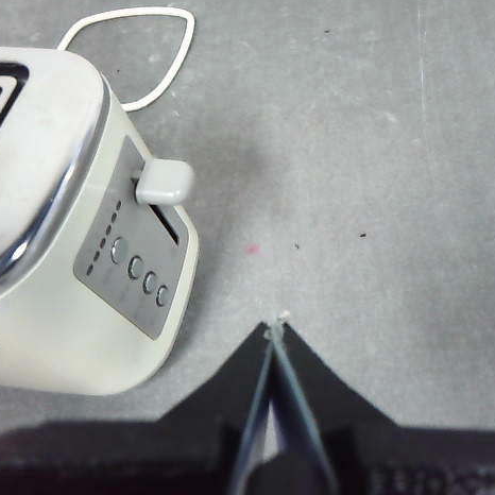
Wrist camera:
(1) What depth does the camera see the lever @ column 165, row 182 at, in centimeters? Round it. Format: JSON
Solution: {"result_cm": 26}
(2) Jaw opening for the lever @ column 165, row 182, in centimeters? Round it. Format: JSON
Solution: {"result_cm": 3}
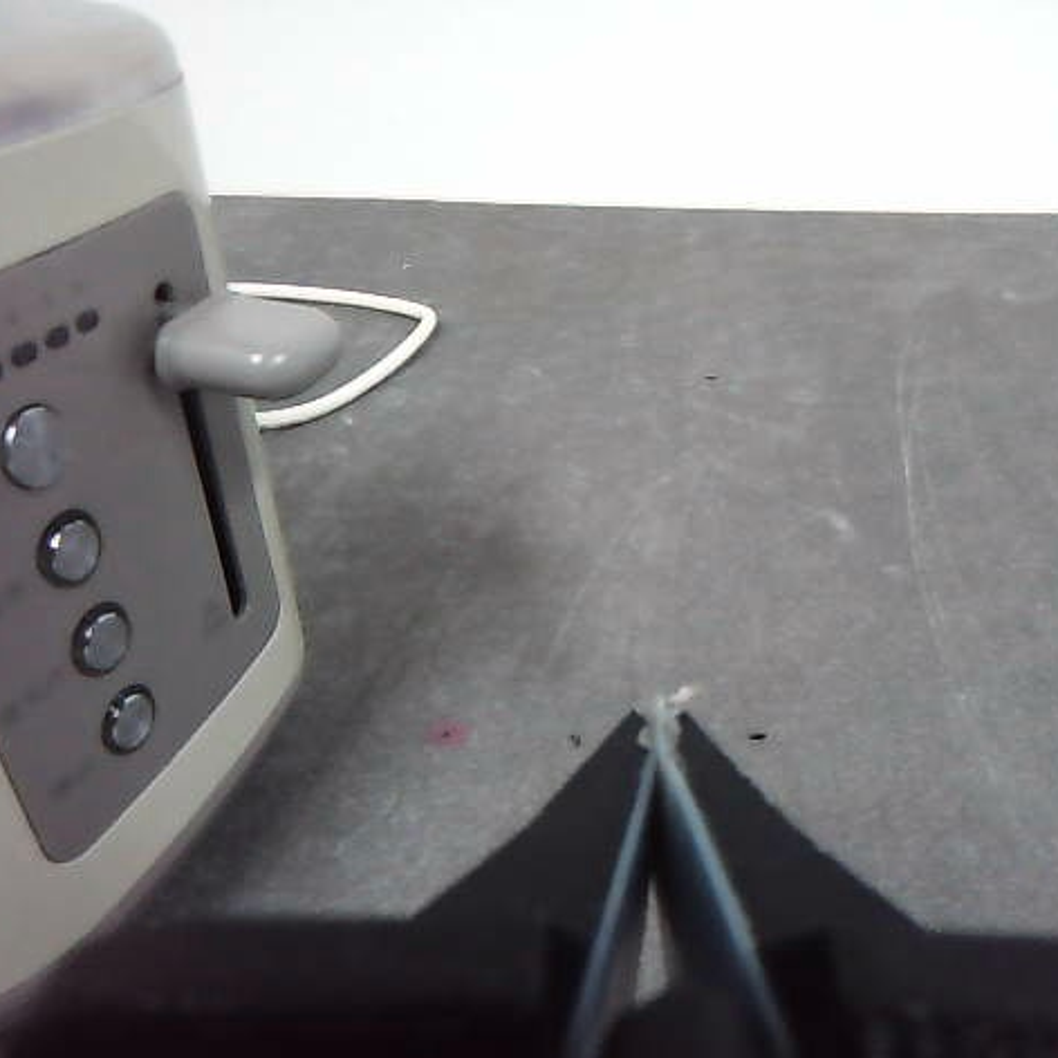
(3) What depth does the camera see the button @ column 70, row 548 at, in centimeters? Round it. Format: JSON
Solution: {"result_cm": 18}
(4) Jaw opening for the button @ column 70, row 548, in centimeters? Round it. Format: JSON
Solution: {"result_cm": 1}
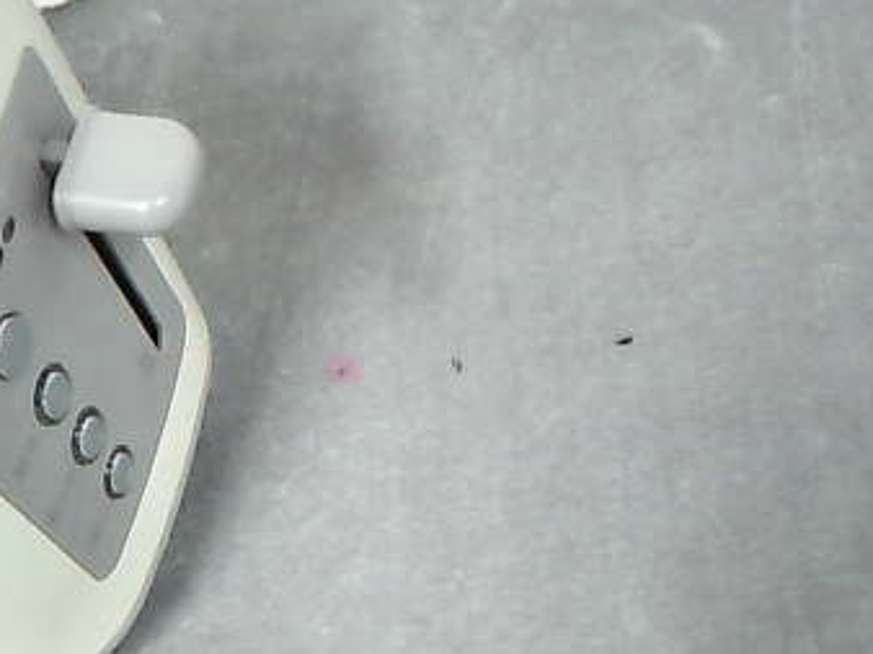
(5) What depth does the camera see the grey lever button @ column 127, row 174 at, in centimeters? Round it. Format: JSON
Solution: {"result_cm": 25}
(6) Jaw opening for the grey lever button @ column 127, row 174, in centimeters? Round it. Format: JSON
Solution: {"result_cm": 3}
